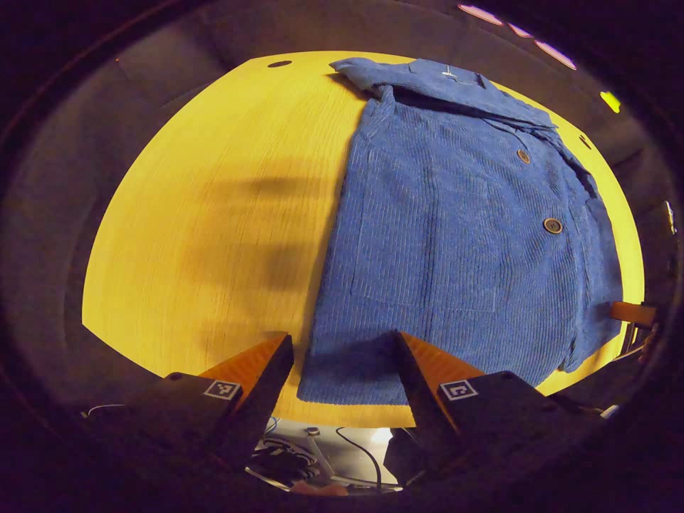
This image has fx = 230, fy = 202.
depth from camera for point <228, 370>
roughly 0.092 m
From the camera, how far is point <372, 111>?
roughly 0.211 m
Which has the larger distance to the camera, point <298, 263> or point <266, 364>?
point <298, 263>
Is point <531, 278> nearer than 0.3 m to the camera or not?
yes
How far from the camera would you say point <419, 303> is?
roughly 0.147 m
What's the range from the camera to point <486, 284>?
roughly 0.147 m
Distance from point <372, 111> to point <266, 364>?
roughly 0.286 m
